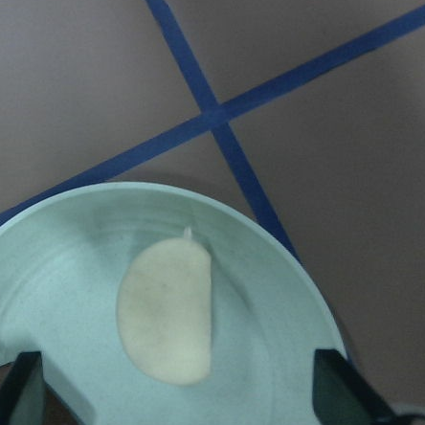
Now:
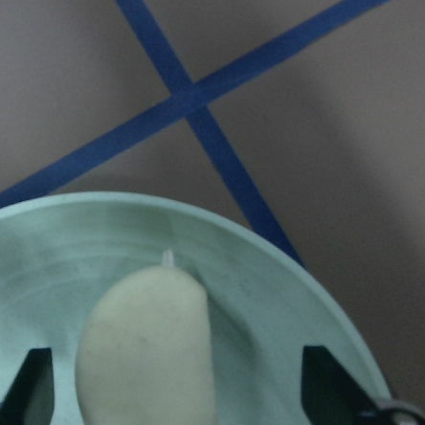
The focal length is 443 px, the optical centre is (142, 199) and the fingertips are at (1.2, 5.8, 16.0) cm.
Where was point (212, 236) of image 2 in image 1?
[222, 221]
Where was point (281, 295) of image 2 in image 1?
[271, 268]
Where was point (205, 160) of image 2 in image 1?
[223, 163]
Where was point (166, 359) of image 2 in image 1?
[180, 301]
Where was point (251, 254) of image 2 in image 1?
[249, 235]
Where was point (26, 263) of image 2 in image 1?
[86, 230]
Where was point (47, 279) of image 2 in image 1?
[100, 242]
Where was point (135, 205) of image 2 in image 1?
[166, 193]
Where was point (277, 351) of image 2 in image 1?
[266, 311]
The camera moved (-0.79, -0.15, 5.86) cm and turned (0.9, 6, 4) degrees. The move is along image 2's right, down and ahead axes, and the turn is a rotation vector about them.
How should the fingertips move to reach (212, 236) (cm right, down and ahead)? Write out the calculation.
In image 1: (222, 221)
Lens distortion: small
Corrected for the turn = (222, 221) rotated by (-0.9, -6, -4) degrees = (176, 224)
Parallax in x = 176 - 212 = -36 px
Pixels from centre = 176 - 142 = 34 px
Depth = (focal length * move right - pixels from centre * move ahead) / parallax = (443 * (-0.79) - 34 * 5.86) / (-36) = (-349.97 - 199.24) / (-36) = -549.21 / (-36) = 15.3 cm
Right of the camera = (x - centre x) * depth / focal length = (212 - 142) * 15.3 / 443 = 2.4 cm
Down from the camera = (y - centre y) * depth / focal length = (236 - 199) * 15.3 / 443 = 1.3 cm
Offset = (right, down, depth) - fingertips = (2.4, 1.3, 15.3) - (1.2, 5.8, 16.0) = (1.2, -4.5, -0.7) cm
If I closed now, would that point be between the fingertips? no
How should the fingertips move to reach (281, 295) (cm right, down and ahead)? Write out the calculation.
In image 1: (271, 268)
Lens distortion: small
Corrected for the turn = (271, 268) rotated by (-0.9, -6, -4) degrees = (227, 266)
Parallax in x = 227 - 281 = -54 px
Pixels from centre = 227 - 142 = 85 px
Depth = (focal length * move right - pixels from centre * move ahead) / parallax = (443 * (-0.79) - 85 * 5.86) / (-54) = (-349.97 - 498.1) / (-54) = -848.07 / (-54) = 15.7 cm
Right of the camera = (x - centre x) * depth / focal length = (281 - 142) * 15.7 / 443 = 4.9 cm
Down from the camera = (y - centre y) * depth / focal length = (295 - 199) * 15.7 / 443 = 3.4 cm
Offset = (right, down, depth) - fingertips = (4.9, 3.4, 15.7) - (1.2, 5.8, 16.0) = (3.7, -2.4, -0.3) cm
If I closed now, would that point be between the fingertips? no
